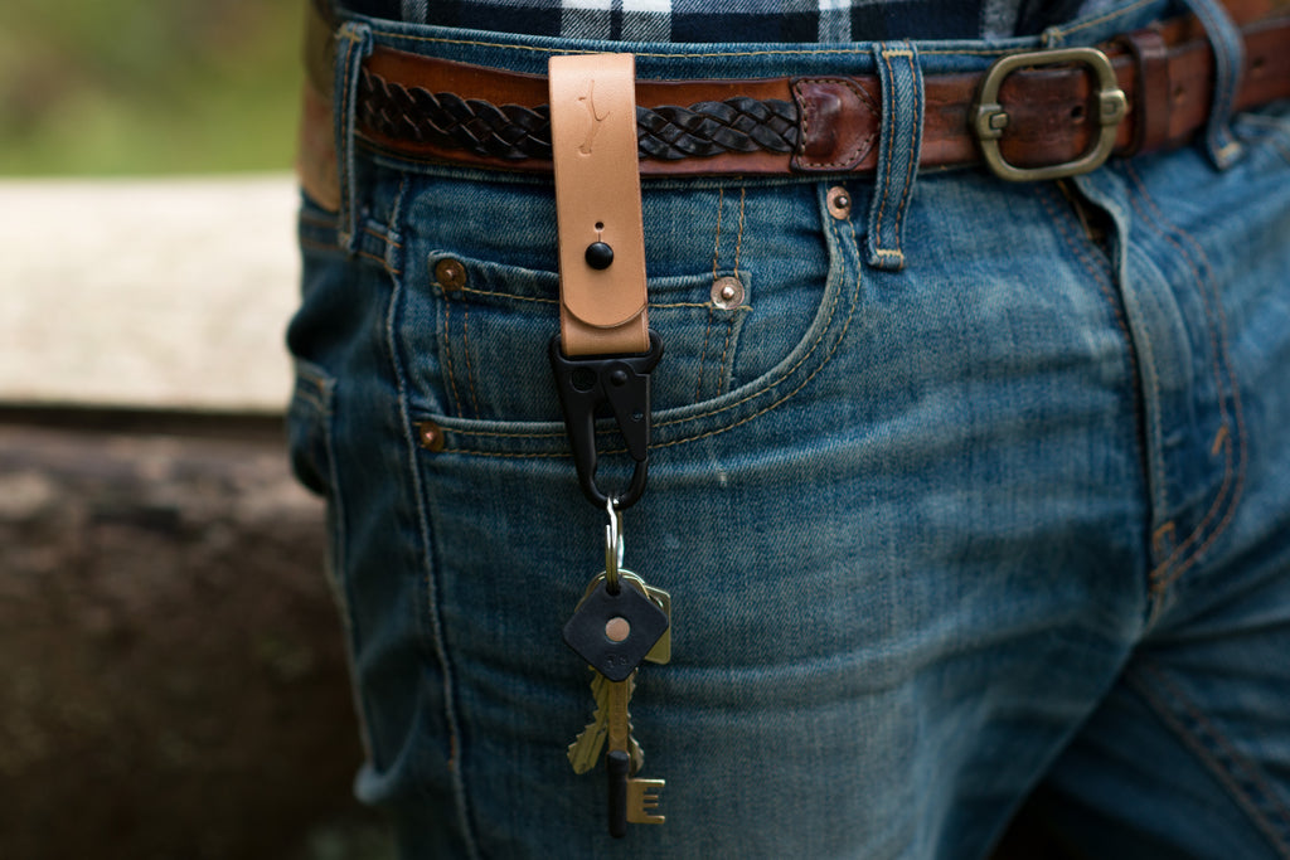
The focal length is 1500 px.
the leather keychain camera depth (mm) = 487
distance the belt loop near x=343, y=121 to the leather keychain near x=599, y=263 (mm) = 111
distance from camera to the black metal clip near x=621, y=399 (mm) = 493
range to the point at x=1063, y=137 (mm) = 542
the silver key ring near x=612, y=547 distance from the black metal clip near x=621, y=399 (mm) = 51
